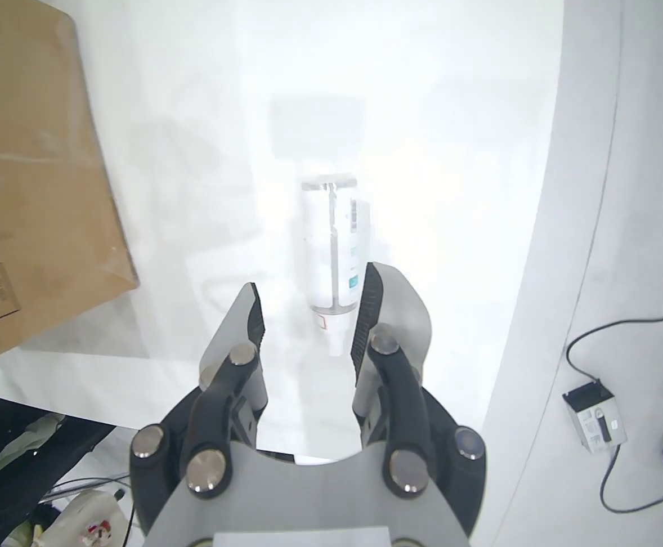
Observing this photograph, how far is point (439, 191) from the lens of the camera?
20.1 cm

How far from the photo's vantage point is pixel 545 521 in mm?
1148

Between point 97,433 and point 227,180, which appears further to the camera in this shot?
point 97,433

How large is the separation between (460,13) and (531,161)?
108 mm

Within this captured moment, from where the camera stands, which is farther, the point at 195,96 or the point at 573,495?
the point at 573,495

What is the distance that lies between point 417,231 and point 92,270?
0.282 metres

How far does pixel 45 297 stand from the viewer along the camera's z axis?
19.4 centimetres

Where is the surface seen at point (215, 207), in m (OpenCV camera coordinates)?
(-0.100, -0.055, 0.230)

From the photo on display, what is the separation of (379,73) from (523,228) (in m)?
0.152

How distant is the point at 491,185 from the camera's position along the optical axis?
0.195 meters

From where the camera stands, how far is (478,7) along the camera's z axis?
0.526 feet

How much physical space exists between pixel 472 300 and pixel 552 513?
161.1 cm

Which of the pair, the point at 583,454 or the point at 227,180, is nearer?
the point at 227,180

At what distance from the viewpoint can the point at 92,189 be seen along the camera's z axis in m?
0.224

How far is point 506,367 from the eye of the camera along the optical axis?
3.014ft

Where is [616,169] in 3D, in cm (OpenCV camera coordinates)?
(78.3, -28.3, 70.6)

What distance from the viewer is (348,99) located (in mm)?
189

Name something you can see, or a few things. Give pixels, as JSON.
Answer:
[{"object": "clear bottle", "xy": [331, 246]}]
